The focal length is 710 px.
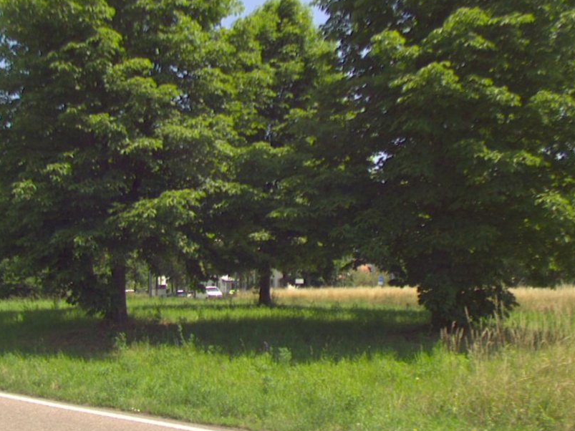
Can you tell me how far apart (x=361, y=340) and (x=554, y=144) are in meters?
4.92

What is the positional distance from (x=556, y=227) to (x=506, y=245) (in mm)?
1078

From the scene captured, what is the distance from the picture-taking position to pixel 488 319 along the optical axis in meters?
15.4

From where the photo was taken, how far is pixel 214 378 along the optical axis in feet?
35.4

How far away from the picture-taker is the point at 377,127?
15528mm

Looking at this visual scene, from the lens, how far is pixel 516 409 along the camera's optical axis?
7115 millimetres

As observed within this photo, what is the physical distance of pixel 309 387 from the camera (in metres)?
9.86

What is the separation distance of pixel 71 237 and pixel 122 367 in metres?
3.17

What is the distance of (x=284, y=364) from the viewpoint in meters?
10.6

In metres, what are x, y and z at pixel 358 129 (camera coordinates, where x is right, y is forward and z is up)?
(1.44, 16.22, 1.76)

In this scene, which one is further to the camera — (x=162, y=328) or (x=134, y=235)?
(x=162, y=328)

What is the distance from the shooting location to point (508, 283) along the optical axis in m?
15.0

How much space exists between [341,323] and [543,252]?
5561mm

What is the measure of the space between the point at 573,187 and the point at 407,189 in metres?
3.07

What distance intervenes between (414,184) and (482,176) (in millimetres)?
1664

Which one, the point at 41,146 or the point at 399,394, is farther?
the point at 41,146

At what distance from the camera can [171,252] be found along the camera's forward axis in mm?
18003

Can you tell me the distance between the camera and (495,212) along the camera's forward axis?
1578 centimetres

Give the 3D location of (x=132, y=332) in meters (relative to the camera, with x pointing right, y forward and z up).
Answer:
(-3.46, 15.64, -2.54)

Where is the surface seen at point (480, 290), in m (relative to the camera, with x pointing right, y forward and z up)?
(3.75, 15.14, -1.48)

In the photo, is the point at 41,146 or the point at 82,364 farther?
the point at 41,146

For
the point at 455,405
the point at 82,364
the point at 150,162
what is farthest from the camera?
the point at 150,162

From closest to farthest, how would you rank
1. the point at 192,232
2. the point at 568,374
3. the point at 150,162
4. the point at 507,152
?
the point at 568,374 < the point at 507,152 < the point at 150,162 < the point at 192,232
